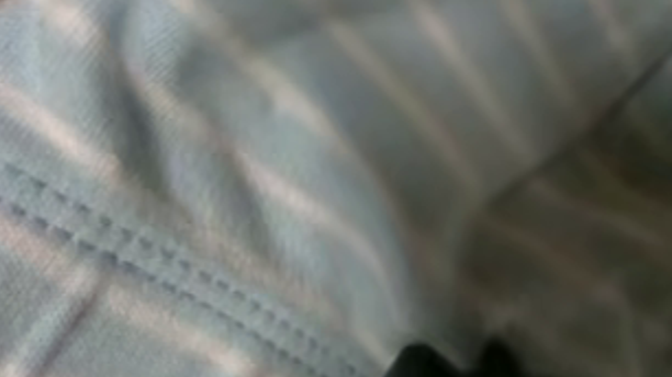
What depth would a depth sensor at the camera report for the spot at pixel <501, 307>, in cm? 9.7
need distance the spot at pixel <416, 233> to the spot at pixel <501, 307>
(in cm) 1.6
What's the camera's distance to the spot at pixel <475, 86>, in cm? 9.0
depth of the spot at pixel <389, 211>
(in cm) 9.3
